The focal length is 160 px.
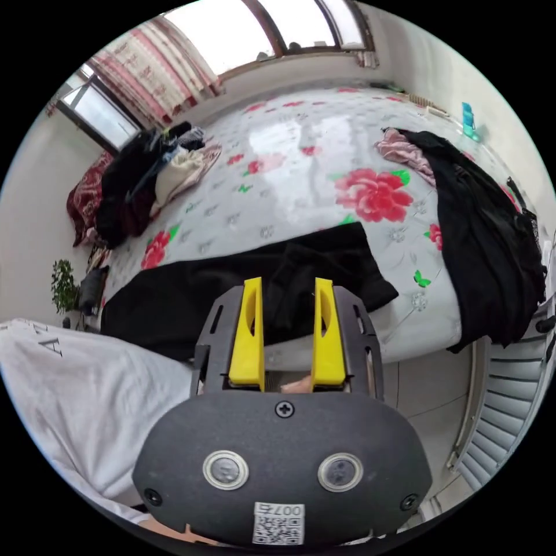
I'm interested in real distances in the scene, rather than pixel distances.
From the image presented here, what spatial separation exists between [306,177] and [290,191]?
0.259ft

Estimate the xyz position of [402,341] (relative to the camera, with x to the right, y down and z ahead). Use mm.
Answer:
(244, 116, 255)

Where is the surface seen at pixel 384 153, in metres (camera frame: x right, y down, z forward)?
(0.362, -0.449, 0.381)

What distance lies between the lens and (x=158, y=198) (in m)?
0.668

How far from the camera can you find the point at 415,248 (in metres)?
0.294

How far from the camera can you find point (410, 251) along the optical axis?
0.297m

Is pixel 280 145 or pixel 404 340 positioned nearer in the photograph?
pixel 404 340

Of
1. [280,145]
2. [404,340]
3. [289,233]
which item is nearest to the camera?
[404,340]

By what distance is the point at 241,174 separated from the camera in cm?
56.1

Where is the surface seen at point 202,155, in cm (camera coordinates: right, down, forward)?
(-43.3, -72.0, 68.7)

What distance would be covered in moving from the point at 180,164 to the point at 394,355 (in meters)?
1.094

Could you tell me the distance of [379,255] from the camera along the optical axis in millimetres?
320

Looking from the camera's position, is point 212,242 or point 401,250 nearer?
point 401,250

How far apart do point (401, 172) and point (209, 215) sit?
671 millimetres

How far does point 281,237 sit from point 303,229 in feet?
0.195

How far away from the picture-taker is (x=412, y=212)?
31.6 cm

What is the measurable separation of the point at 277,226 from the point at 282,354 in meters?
0.319

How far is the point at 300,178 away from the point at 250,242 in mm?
273

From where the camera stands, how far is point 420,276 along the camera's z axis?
0.901 feet

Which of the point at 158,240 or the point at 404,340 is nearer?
the point at 404,340

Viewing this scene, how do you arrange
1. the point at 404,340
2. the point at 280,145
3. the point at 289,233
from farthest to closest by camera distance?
the point at 280,145
the point at 289,233
the point at 404,340

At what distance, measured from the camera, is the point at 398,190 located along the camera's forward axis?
0.343m

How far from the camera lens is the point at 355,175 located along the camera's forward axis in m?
0.403
